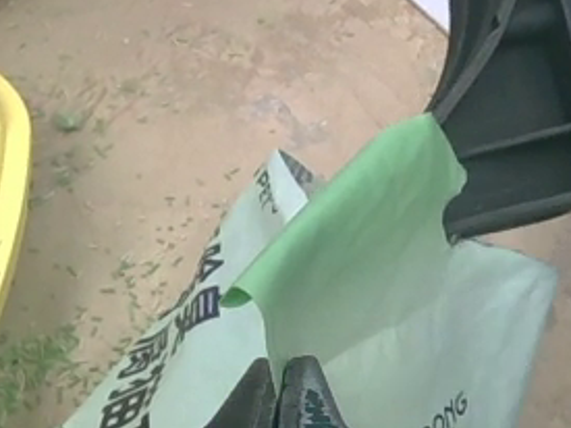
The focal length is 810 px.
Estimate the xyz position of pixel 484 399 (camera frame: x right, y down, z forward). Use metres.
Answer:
(0.056, 0.052, 0.223)

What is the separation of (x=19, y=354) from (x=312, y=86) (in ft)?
0.877

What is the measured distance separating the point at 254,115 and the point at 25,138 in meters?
0.179

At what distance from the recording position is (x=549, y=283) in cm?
24.7

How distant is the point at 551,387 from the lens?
444mm

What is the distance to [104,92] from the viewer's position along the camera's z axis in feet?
1.798

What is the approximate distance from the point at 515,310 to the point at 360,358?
70mm

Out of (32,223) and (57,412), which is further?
(32,223)

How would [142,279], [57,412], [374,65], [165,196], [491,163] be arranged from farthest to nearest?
[374,65]
[165,196]
[142,279]
[57,412]
[491,163]

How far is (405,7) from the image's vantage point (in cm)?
63.3

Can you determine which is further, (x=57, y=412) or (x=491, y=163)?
(x=57, y=412)

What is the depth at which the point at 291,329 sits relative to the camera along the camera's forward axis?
0.168 meters

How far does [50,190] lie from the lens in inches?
19.51

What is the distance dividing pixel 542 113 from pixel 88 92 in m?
0.360

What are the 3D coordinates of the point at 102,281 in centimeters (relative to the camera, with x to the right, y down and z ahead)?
(-10.2, 3.8, 46.0)

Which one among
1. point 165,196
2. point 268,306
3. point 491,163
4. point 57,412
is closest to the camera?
point 268,306

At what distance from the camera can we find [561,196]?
0.820 feet

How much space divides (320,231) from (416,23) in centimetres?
48.2

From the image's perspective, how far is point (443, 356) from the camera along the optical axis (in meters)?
0.214

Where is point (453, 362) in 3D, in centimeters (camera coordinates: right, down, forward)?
(4.6, 4.0, 21.6)

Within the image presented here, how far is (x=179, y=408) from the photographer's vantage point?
15.6 centimetres

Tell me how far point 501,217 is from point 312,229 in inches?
4.09
